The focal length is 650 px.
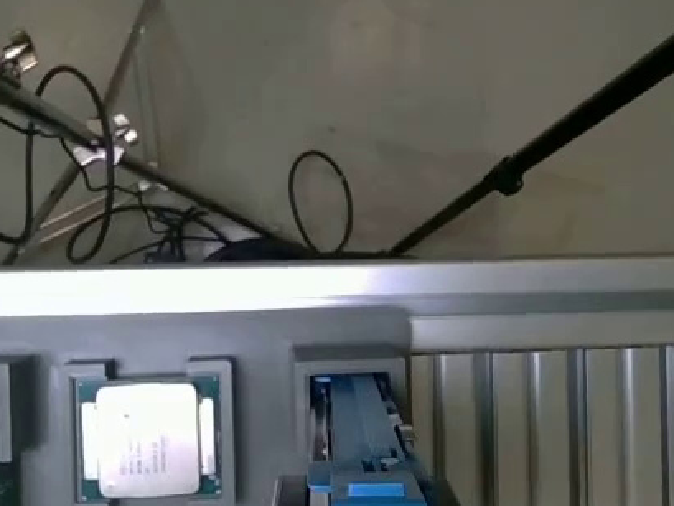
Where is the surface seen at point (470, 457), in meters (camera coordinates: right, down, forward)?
(0.055, 0.085, 0.270)

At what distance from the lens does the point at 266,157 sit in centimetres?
109.8

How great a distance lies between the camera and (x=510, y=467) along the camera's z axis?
272mm

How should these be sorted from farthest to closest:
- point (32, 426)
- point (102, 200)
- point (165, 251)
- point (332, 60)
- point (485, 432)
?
1. point (332, 60)
2. point (165, 251)
3. point (102, 200)
4. point (485, 432)
5. point (32, 426)

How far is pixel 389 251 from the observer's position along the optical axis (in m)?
1.109

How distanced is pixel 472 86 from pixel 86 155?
2.288 feet

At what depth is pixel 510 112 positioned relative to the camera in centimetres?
114.3

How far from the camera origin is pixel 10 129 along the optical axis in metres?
1.064

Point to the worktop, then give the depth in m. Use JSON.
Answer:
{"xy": [612, 426], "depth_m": 0.276}

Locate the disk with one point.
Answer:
[365, 416]

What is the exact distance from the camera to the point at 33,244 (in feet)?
2.965

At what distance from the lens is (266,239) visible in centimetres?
104.3

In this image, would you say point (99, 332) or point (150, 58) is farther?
point (150, 58)

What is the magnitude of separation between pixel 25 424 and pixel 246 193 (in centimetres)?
86.8

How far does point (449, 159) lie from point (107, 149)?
2.039 ft

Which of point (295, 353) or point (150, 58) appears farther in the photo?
point (150, 58)

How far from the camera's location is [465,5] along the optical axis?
44.98 inches

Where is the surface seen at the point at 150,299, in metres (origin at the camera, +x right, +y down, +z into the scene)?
(-0.075, 0.019, 0.258)

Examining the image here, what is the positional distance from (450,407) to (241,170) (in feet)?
2.866
